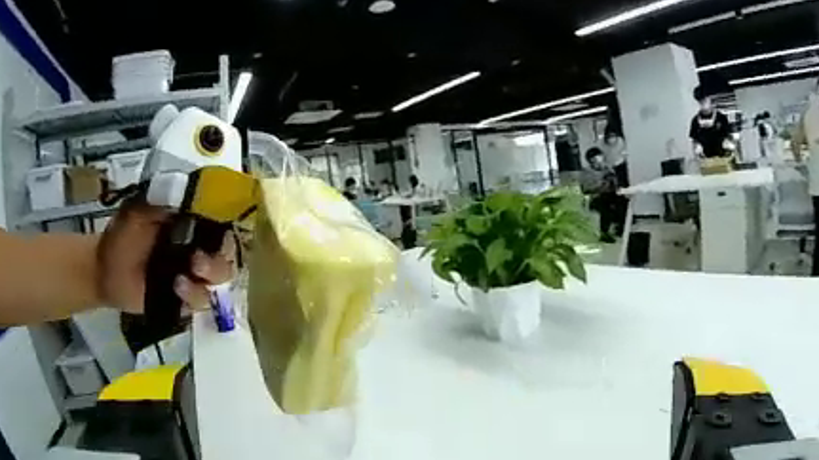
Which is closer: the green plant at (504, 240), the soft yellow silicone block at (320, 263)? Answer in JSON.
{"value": "soft yellow silicone block"}
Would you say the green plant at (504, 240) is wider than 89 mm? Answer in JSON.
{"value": true}
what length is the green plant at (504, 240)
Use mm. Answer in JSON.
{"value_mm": 349}
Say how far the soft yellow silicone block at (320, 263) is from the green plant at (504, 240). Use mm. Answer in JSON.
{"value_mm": 657}
